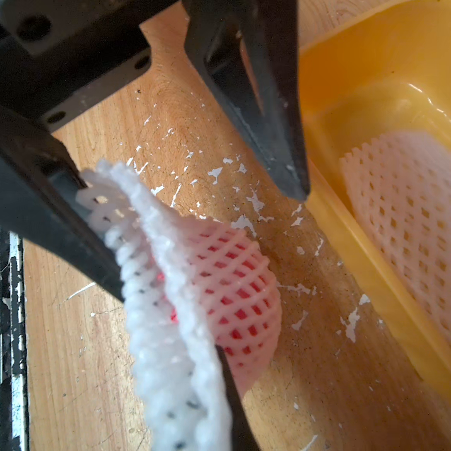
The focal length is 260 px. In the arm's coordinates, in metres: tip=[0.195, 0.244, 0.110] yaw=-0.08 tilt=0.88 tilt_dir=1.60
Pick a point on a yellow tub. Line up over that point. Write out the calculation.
Yellow tub: pixel (436, 65)
Going straight down, the gripper lands at: (207, 361)
Gap right in the image ~ 0.174 m
Gap up in the image ~ 0.191 m
Image right, in the arm's axes = (cos(yaw), sin(yaw)) = (cos(-0.08), sin(-0.08)) = (0.997, -0.080)
Image up, in the arm's axes = (-sin(yaw), cos(yaw)) = (0.080, 0.997)
Move = gap right * image right + gap up * image up = 0.174 * (0.997, -0.080) + 0.191 * (0.080, 0.997) = (0.189, 0.177) m
Target = tip + move = (0.195, 0.244) + (0.189, 0.177) = (0.384, 0.421) m
Length of the move = sqrt(0.189**2 + 0.177**2) = 0.259 m
Lined up before moving (within 0.02 m)? 0.259 >= 0.02, so no
